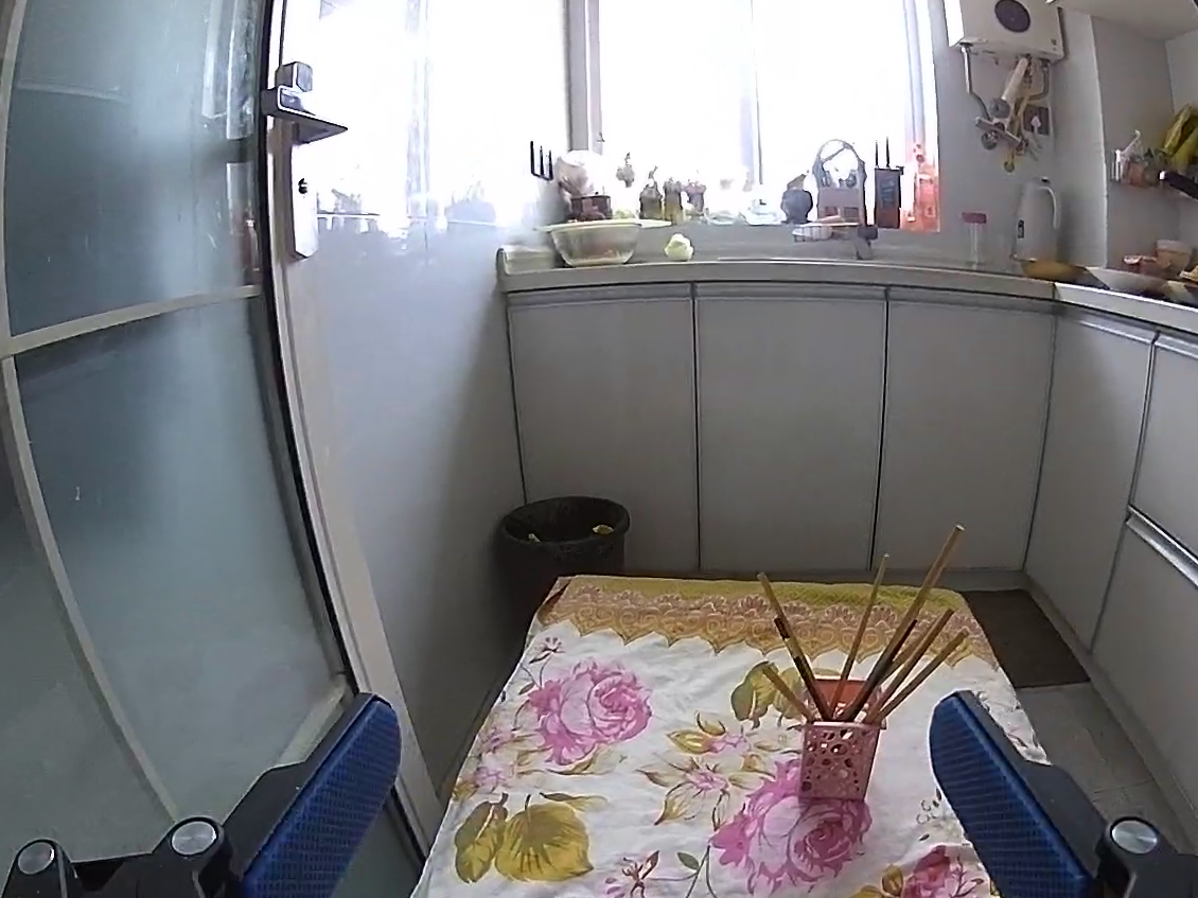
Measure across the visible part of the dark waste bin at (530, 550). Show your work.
Real span: about 28.3 cm
Edges: (505, 575), (625, 509)
Span in pixels = sqrt((625 - 505)^2 + (575 - 509)^2) = 137 px
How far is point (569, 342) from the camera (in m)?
1.34
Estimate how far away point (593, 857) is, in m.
0.53
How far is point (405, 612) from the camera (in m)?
0.92
